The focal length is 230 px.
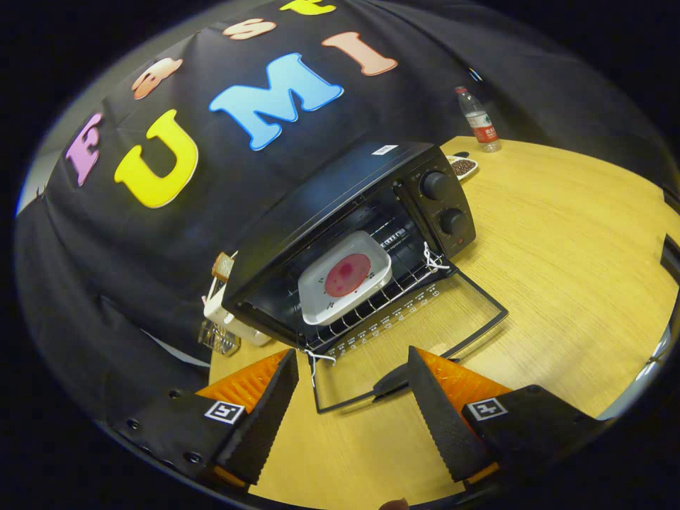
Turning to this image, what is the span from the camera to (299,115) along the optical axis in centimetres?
54.8

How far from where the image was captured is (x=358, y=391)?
23.8 cm

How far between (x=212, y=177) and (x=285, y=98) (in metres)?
0.350

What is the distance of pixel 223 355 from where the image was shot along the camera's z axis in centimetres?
44.7

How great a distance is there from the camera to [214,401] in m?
0.063

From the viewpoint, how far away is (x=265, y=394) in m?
0.083

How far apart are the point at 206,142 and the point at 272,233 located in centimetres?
50.6

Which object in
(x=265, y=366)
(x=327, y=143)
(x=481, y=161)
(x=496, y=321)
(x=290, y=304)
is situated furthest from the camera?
(x=327, y=143)

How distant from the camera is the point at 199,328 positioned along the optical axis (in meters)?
0.732

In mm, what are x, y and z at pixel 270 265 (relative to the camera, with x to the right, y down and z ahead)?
(-75, 12, 238)

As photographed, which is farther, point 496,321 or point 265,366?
point 496,321

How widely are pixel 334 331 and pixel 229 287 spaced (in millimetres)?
153

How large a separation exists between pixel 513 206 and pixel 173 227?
0.872 meters

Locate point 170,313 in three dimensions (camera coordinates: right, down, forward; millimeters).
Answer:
(-663, 252, 669)

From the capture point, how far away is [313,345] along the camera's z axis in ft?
0.942

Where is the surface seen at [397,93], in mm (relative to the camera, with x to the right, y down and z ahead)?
(183, -637, 567)

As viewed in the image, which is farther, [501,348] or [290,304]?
[290,304]

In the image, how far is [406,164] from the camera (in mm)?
222

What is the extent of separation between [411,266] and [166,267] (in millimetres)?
764

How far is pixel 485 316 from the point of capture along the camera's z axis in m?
0.223

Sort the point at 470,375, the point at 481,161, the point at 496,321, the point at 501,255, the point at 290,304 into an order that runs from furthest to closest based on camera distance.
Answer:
the point at 481,161 > the point at 290,304 > the point at 501,255 > the point at 496,321 > the point at 470,375

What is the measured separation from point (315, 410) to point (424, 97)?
1.026 m
